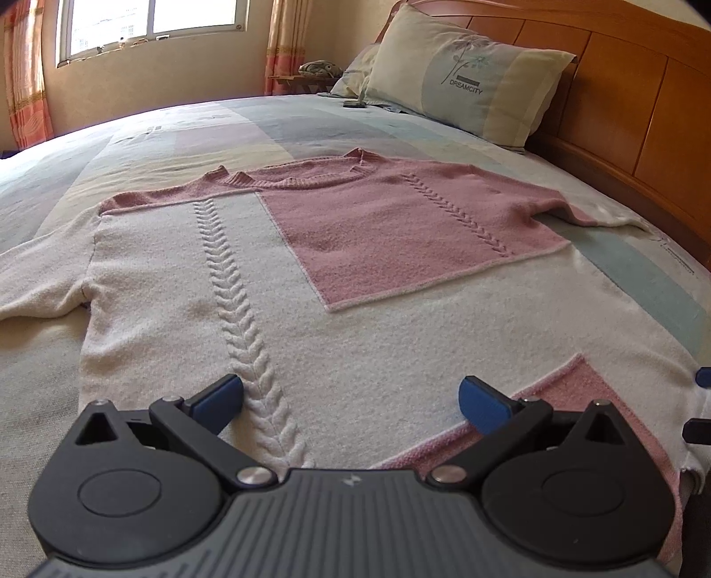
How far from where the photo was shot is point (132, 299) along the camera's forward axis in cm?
18.6

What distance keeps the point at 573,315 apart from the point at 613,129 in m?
0.75

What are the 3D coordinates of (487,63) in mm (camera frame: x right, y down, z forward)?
(357, -628, 660)

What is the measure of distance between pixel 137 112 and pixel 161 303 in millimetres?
2393

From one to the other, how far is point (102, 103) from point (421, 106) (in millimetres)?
2148

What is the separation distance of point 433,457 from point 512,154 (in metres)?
0.78

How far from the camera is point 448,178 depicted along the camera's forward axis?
426 mm

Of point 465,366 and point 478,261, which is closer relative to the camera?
point 465,366

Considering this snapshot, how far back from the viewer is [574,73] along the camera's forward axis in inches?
23.76

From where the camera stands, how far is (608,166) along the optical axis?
601 millimetres

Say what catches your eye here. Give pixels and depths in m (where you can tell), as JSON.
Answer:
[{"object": "pillow", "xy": [467, 84], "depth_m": 0.717}, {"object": "wooden headboard", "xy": [644, 116]}]

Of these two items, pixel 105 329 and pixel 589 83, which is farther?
pixel 589 83

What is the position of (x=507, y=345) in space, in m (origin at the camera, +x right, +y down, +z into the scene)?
(0.097, 0.028, 0.189)

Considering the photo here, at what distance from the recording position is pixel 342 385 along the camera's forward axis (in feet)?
0.52

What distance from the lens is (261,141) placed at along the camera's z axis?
49.7 cm

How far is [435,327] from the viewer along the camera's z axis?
19.6 centimetres

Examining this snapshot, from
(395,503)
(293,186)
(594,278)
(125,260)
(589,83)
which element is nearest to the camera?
(395,503)

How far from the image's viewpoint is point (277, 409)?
14.4cm
